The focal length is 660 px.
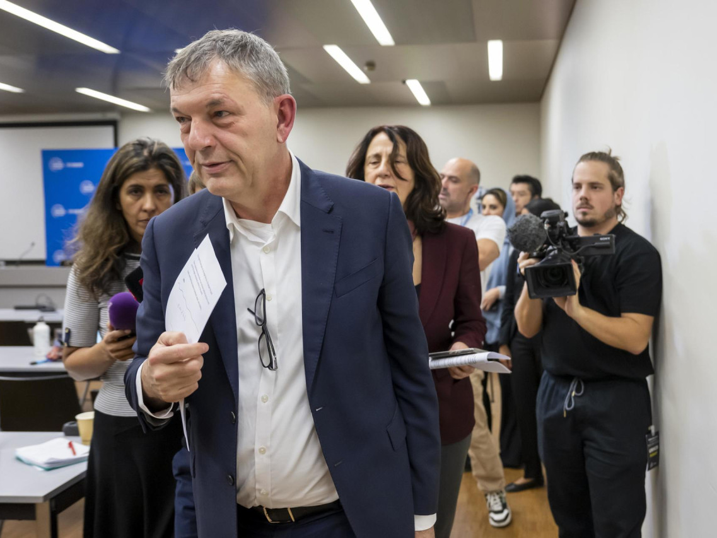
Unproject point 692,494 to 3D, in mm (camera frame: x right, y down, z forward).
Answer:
(1017, 689, 2019)

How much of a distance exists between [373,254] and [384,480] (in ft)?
1.38

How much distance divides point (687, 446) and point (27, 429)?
9.57 ft

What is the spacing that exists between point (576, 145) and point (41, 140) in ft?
30.5

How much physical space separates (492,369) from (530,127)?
375 inches

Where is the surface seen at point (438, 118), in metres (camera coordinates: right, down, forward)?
(1.31, -2.46, 10.77)

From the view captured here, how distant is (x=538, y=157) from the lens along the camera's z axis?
10.4 meters

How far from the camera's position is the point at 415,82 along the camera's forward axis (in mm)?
8921

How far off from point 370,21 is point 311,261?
17.4 feet

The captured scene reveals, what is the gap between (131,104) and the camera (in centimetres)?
1034

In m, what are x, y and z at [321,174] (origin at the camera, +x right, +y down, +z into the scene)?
(-0.07, -0.19, 1.29)

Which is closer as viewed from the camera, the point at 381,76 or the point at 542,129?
the point at 381,76

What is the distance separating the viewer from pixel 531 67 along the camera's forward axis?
8.05 m

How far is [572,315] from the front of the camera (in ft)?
7.29

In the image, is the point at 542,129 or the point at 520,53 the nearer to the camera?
the point at 520,53

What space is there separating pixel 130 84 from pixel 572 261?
8.05 metres

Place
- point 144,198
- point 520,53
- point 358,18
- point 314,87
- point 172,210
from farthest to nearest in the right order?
point 314,87, point 520,53, point 358,18, point 144,198, point 172,210

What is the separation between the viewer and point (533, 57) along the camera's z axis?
7563 mm

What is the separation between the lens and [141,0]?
5319 millimetres

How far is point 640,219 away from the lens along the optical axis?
2.80 meters

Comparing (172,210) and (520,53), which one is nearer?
(172,210)

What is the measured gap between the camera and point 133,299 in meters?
1.66

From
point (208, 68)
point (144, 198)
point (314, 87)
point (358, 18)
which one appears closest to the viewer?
point (208, 68)
